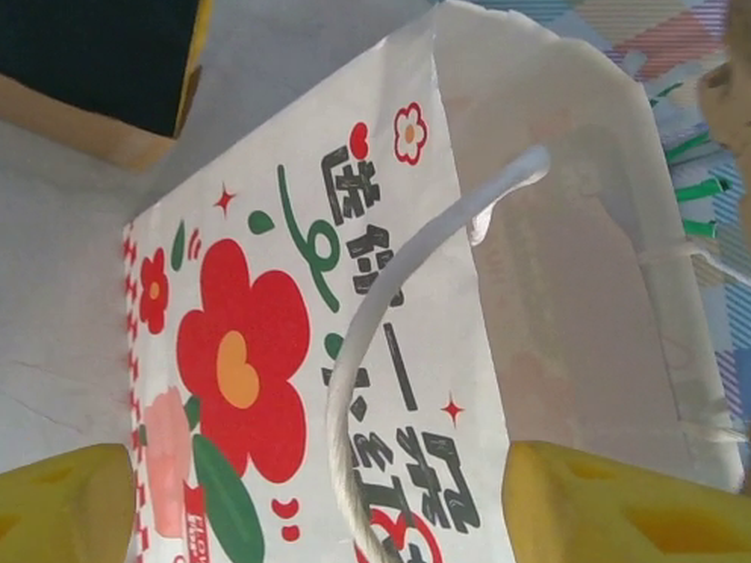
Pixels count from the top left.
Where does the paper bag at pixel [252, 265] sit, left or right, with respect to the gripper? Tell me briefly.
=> Easy: left.
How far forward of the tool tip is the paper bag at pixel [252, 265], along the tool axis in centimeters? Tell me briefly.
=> 13.9cm ahead.
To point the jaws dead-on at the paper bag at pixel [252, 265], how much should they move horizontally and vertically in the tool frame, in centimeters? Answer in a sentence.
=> It's 2.4cm left and 3.6cm down.
